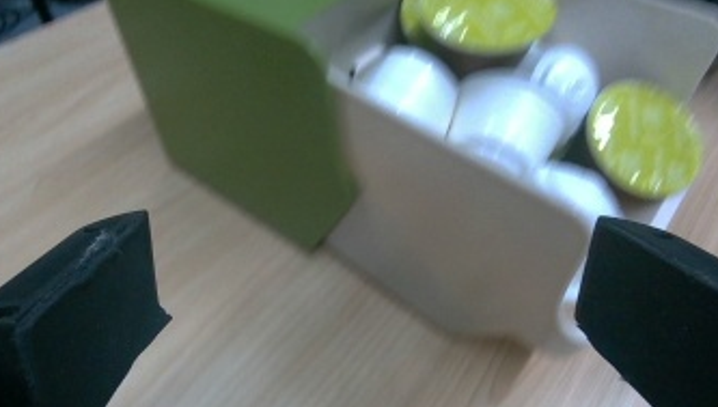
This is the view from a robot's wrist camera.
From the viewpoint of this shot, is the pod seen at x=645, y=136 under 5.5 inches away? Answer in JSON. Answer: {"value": false}
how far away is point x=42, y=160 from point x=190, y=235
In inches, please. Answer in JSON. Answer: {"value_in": 5.1}
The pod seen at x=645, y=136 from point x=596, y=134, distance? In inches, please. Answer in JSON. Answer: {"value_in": 0.9}
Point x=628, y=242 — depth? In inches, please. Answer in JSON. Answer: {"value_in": 3.1}
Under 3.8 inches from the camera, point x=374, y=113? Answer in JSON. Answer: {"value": false}
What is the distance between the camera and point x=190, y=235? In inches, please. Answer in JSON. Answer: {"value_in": 10.2}
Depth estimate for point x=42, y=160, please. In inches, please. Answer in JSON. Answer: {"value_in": 11.7}
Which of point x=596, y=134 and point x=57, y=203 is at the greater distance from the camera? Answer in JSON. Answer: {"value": "point x=57, y=203"}
